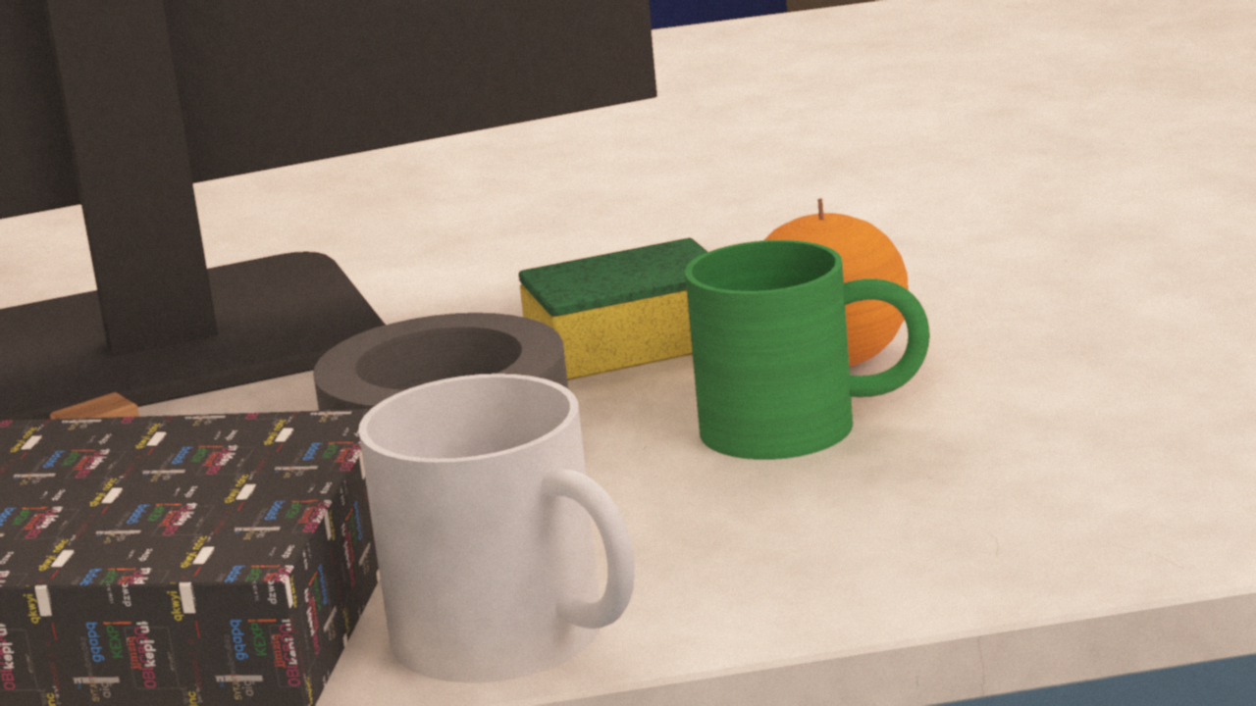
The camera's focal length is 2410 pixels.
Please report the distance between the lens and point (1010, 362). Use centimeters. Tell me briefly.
Its depth is about 114.5cm.

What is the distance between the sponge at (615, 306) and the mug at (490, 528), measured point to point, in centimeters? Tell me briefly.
About 30.7cm apart.

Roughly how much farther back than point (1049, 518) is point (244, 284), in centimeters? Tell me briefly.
About 33.9cm.

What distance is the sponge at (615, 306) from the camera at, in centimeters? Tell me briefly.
I'd estimate 117.0cm.

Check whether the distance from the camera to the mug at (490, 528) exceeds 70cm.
Yes

